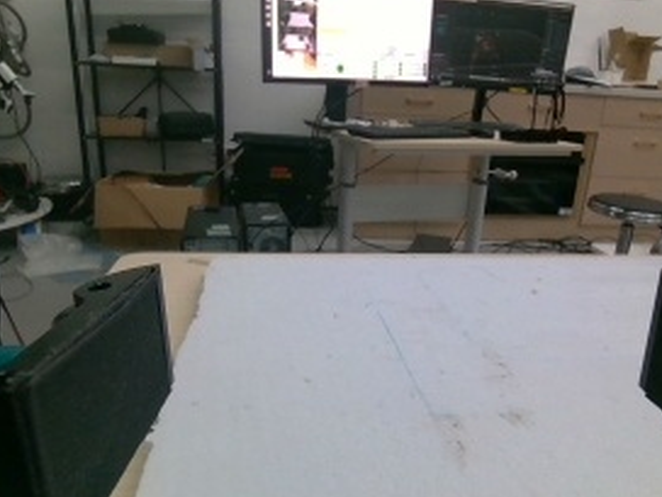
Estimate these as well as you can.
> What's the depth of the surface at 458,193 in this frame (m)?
2.716m
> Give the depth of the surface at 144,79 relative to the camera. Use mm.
3004mm
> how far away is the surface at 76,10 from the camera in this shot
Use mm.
2844mm
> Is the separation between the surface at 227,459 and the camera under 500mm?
Yes
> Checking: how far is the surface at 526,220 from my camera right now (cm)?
284.7cm
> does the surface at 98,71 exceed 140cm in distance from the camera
Yes
